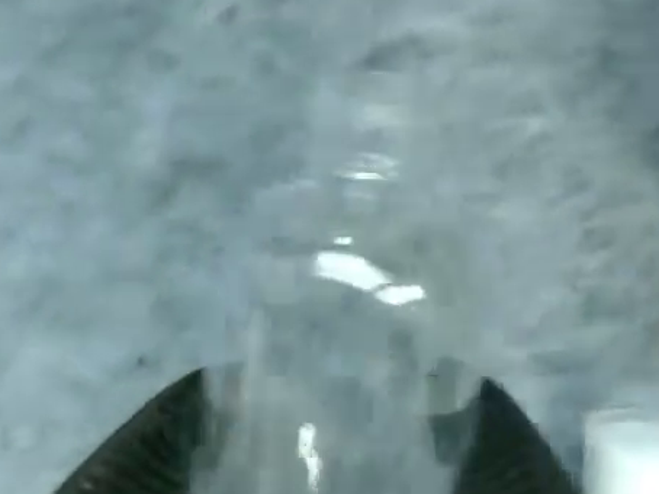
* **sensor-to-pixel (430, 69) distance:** 11.1 cm
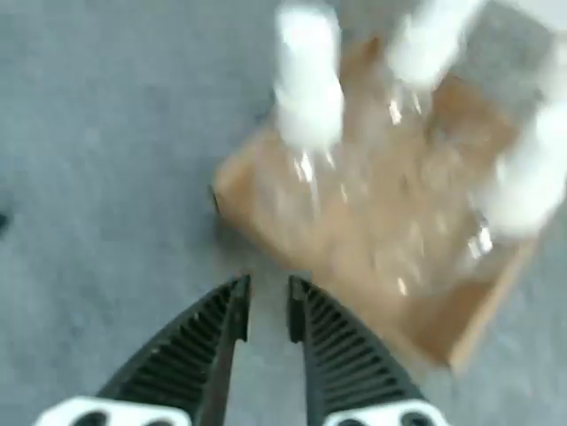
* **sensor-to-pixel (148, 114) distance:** 26.3 cm
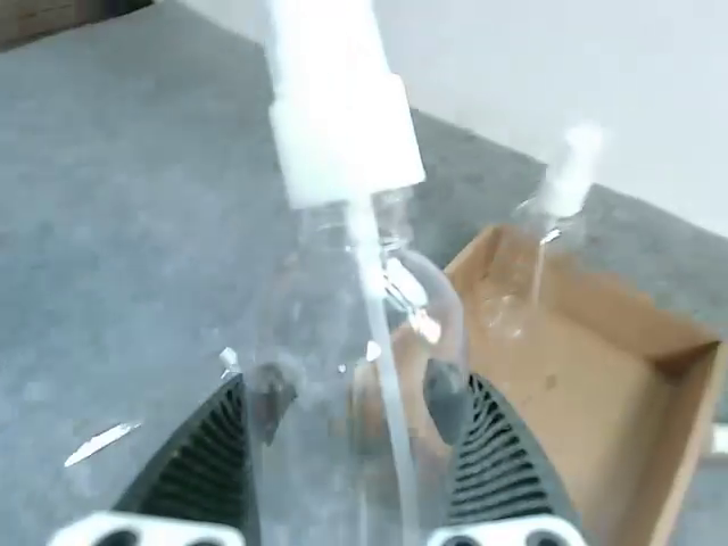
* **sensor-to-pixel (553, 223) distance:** 25.7 cm
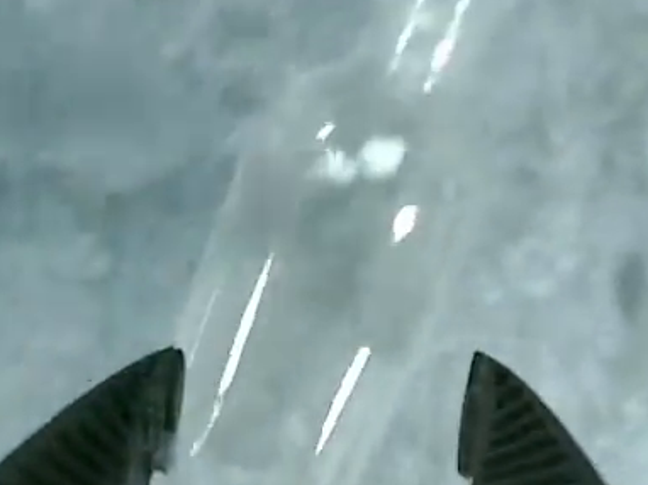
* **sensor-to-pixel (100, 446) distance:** 9.8 cm
